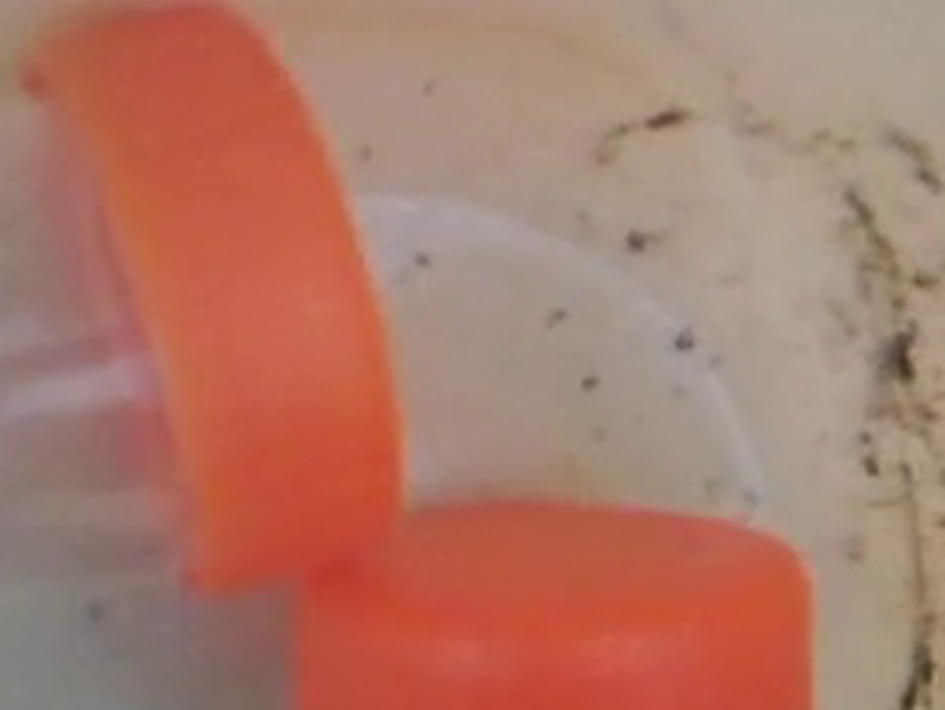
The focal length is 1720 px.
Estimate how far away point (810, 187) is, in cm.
12.4
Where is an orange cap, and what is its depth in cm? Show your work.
Position in the image: (187, 120)
Edges: (147, 12), (322, 562)
Apparent size = √((322 − 147)² + (562 − 12)²) = 577 px
True size ≈ 3.3 cm
Depth = focal length × true size / apparent size = 1720 × 3.3 / 577 = 9.8 cm
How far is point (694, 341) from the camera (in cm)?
13.4
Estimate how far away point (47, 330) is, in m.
0.116
